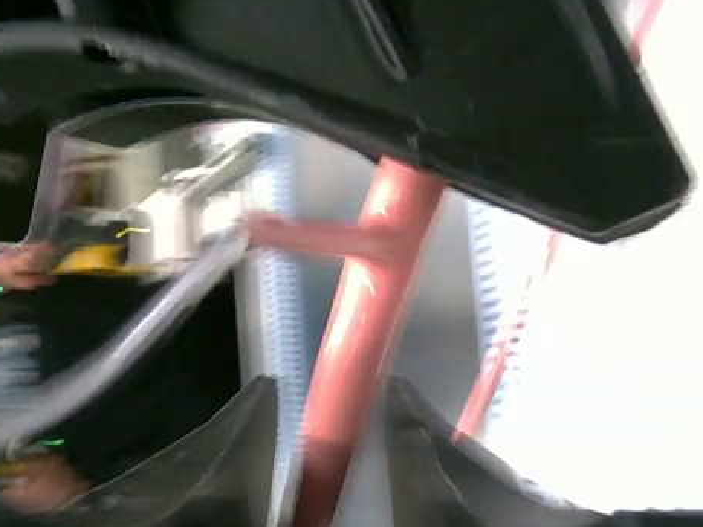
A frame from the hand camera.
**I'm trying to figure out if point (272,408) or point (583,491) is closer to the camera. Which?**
point (272,408)

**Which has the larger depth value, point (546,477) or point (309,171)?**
point (309,171)

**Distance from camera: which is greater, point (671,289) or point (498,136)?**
point (671,289)

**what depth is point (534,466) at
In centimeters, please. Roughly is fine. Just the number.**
46

